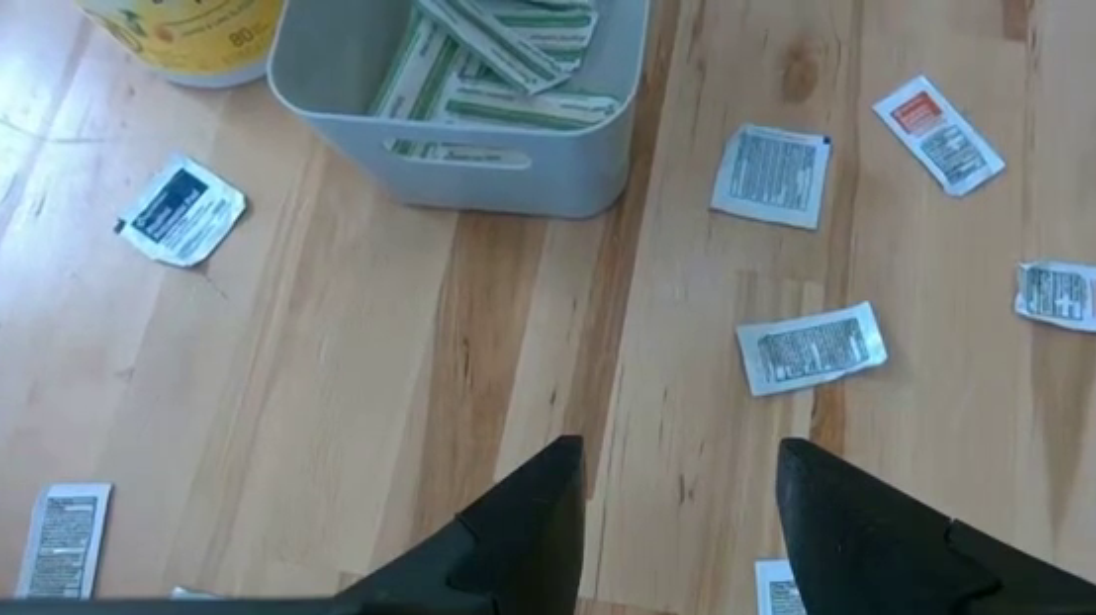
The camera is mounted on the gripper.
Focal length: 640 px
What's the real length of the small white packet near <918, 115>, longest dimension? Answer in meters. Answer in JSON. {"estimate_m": 0.061}
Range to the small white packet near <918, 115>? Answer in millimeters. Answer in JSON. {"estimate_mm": 312}
